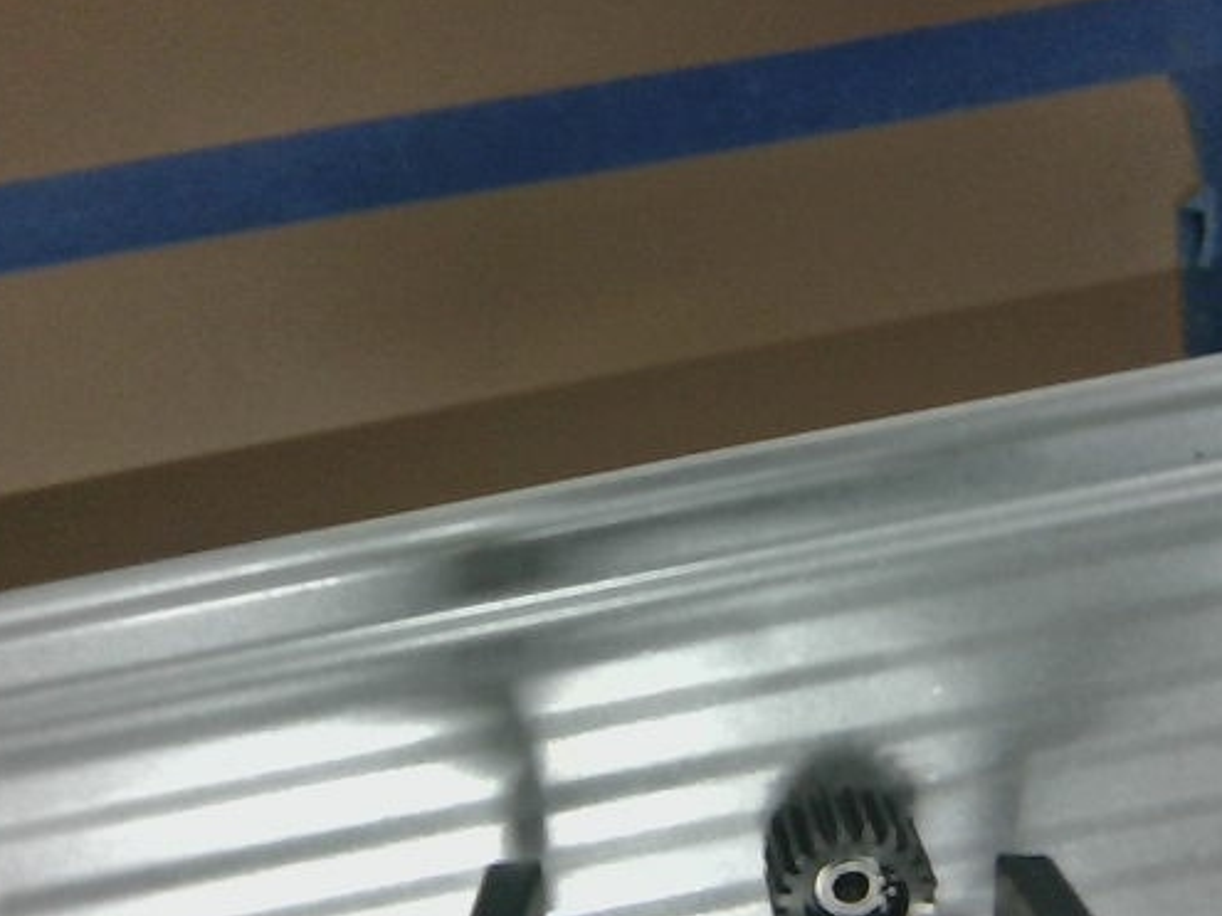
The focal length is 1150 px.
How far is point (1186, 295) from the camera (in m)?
0.143
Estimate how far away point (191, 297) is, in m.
0.137
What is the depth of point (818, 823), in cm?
15.0
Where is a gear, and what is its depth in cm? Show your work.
Position in the image: (850, 875)
Opposite edges: (768, 890), (924, 854)
Apparent span = sqrt((924 - 768)^2 + (890 - 854)^2) = 160 px
Real span ≈ 2.1 cm
Depth = focal length * real span / apparent span = 1150 * 2.1 / 160 = 15.1 cm
